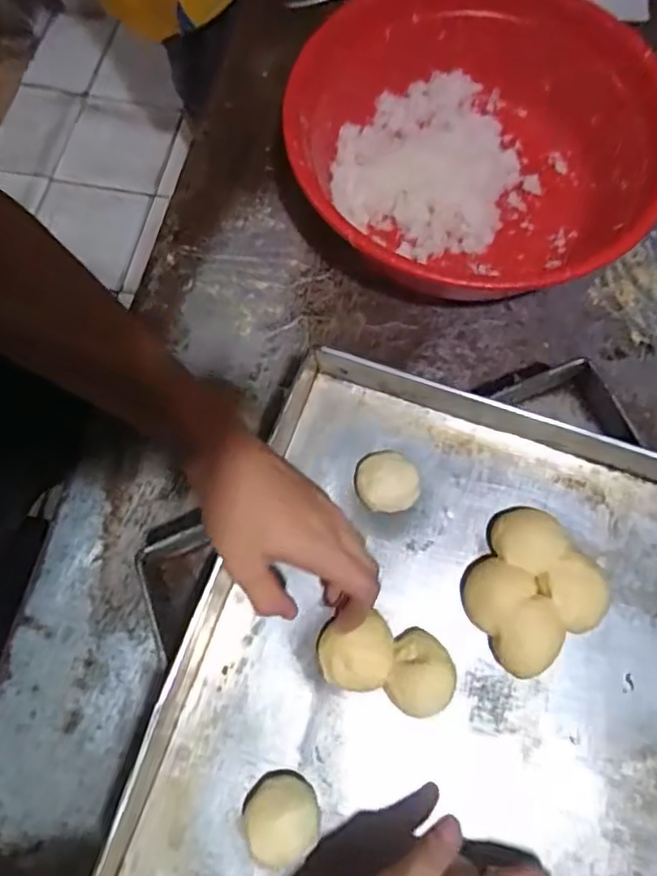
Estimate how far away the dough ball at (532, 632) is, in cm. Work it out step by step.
Opposite edges: (497, 663), (554, 606)
Real size: about 6.3 cm
Apparent size = sqrt((554 - 497)^2 + (663 - 606)^2) = 81 px
Focal length: about 620 px
Depth = focal length * real size / apparent size = 620 * 6.3 / 81 = 48.2 cm
